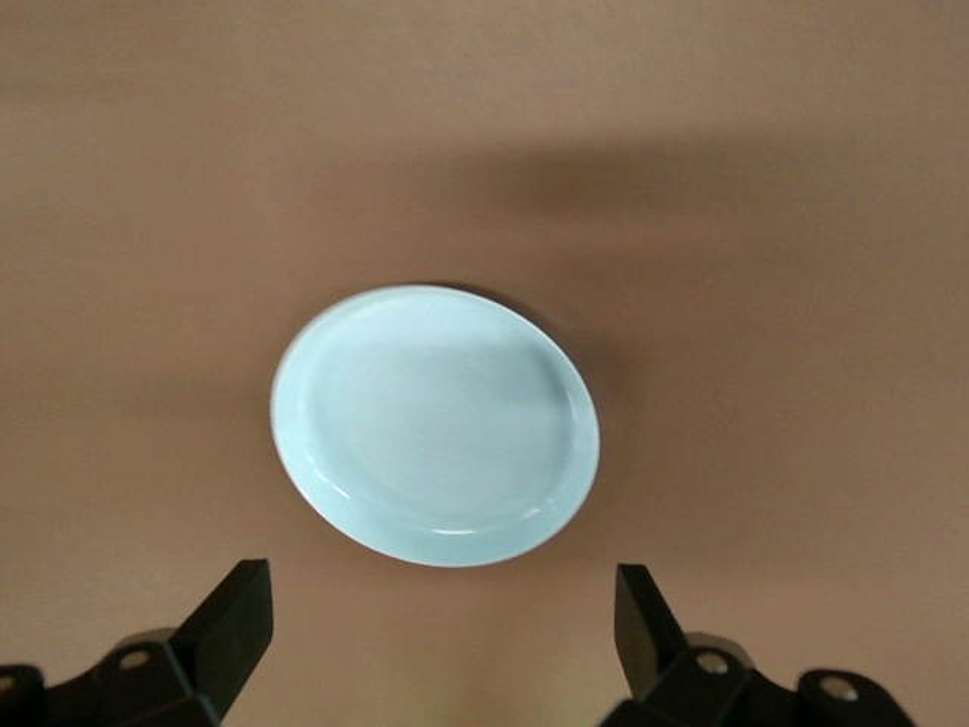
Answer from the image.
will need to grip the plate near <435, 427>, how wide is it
My estimate is 190 millimeters.
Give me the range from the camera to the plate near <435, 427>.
Close to 344 millimeters.
